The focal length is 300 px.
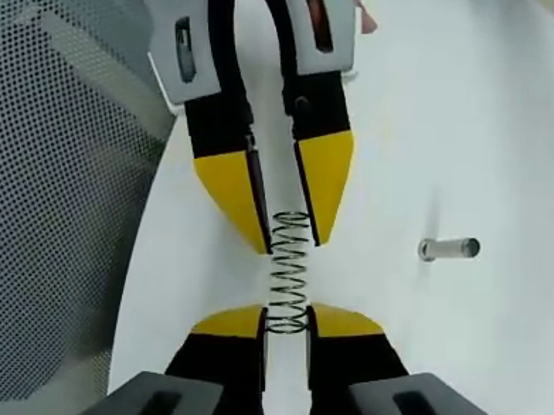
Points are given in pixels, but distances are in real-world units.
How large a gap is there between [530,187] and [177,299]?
0.310m

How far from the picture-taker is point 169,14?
3.63 inches

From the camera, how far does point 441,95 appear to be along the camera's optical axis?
0.715ft

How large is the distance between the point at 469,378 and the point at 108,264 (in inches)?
12.41

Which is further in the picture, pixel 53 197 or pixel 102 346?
pixel 102 346

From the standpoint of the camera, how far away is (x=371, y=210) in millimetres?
204

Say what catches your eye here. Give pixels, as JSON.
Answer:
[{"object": "spring", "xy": [291, 262]}]

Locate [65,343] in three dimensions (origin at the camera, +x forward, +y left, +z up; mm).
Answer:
(187, 175, -119)

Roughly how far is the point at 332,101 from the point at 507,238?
208mm

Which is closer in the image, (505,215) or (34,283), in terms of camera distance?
(34,283)

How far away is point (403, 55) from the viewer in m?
0.225

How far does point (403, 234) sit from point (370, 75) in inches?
5.10

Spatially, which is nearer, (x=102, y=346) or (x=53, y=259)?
(x=53, y=259)

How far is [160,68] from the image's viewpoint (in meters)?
0.100

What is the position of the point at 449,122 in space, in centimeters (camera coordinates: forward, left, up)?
(21.4, -14.4, 6.8)

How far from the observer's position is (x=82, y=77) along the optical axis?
0.169 m

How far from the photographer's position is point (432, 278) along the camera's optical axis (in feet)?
0.637

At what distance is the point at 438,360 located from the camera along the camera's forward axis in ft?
0.600
